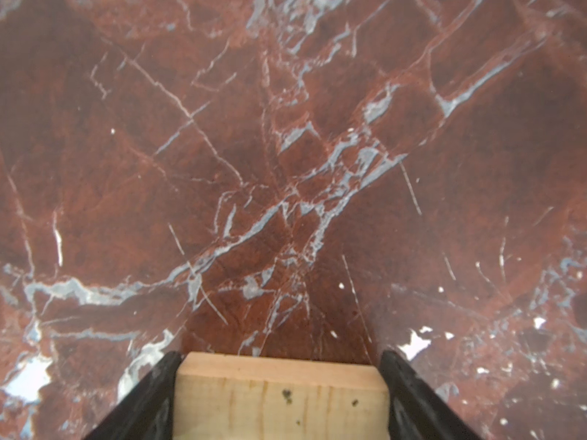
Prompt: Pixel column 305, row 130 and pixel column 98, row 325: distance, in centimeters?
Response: 11.2 cm.

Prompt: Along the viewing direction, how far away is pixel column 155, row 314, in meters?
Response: 0.097 m.

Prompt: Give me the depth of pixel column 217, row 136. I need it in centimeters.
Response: 9.8 cm.

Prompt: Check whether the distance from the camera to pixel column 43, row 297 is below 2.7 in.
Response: No.

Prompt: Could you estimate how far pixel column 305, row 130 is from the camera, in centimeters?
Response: 10.0 cm.

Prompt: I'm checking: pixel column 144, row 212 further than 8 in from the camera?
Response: No.

